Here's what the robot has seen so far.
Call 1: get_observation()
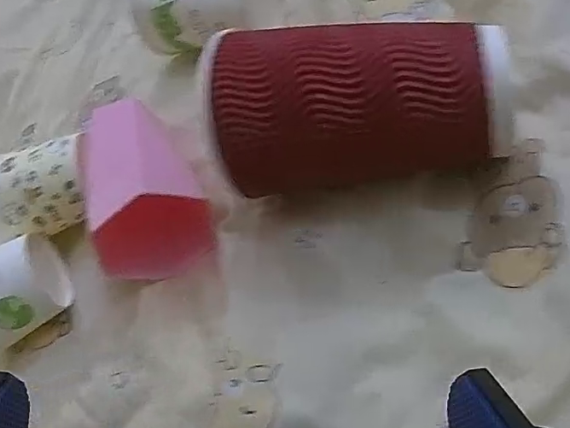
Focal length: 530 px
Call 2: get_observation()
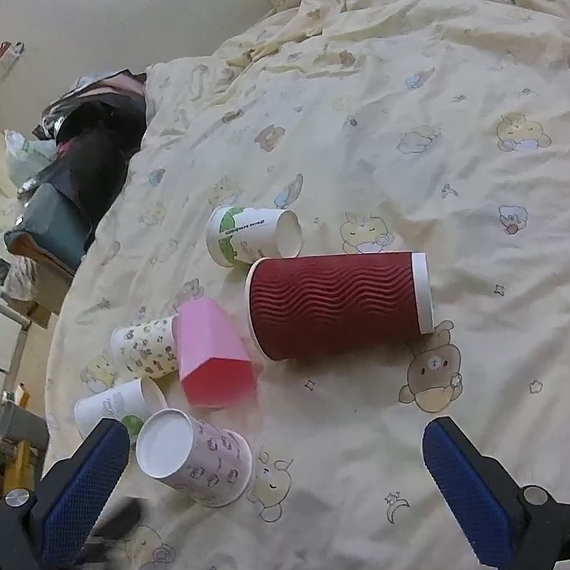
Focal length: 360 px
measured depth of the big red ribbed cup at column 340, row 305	23.7 centimeters
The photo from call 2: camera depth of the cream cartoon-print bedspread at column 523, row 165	25.0 centimeters
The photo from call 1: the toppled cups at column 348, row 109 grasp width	7.1 centimeters
